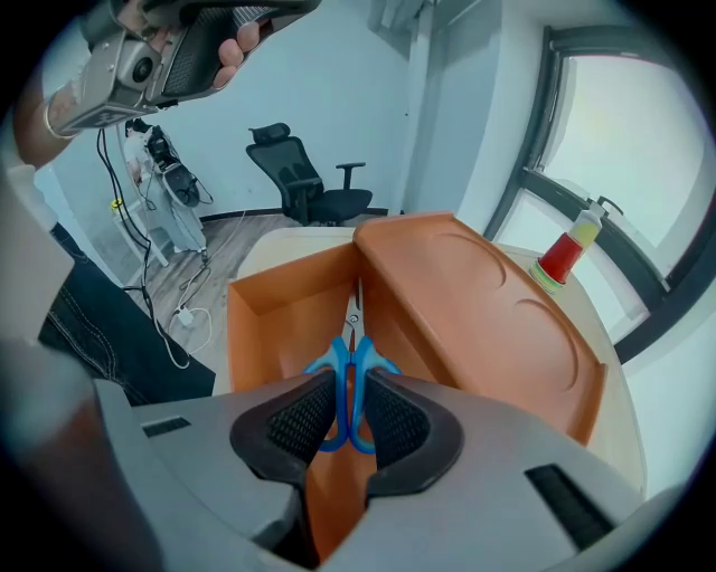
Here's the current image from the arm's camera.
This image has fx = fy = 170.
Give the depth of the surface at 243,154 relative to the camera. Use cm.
124.8 cm

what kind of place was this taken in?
It's an indoor room with pale walls, a wood-look floor and a window on the right.

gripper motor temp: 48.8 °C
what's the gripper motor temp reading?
48.8 °C

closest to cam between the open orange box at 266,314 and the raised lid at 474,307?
The raised lid

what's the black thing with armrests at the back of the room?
It's an office chair.

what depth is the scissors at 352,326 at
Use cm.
13.1 cm

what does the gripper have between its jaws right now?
It's holding a pair of scissors with blue handles.

